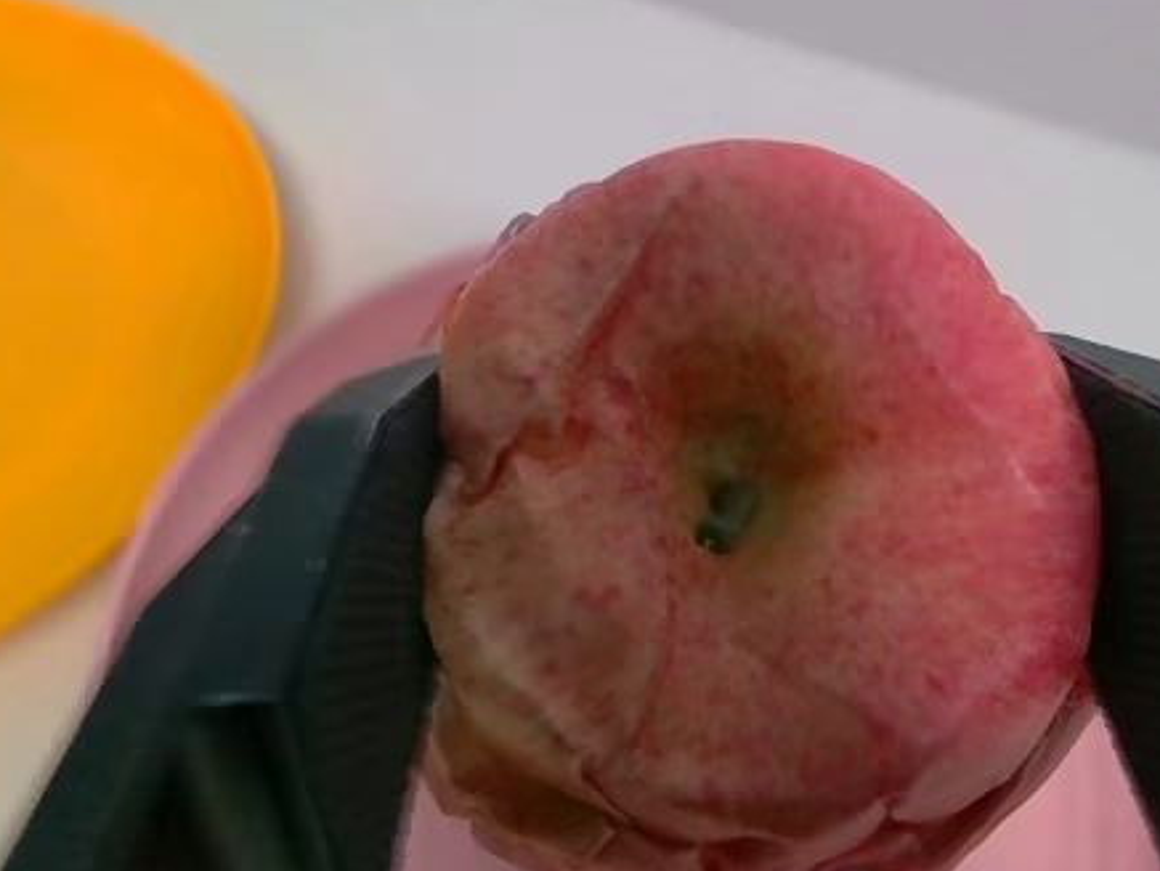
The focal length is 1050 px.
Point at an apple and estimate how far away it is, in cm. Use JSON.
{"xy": [757, 535], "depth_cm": 7.8}
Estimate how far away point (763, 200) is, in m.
0.082
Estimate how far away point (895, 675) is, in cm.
7.0
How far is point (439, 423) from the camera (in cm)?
8.5
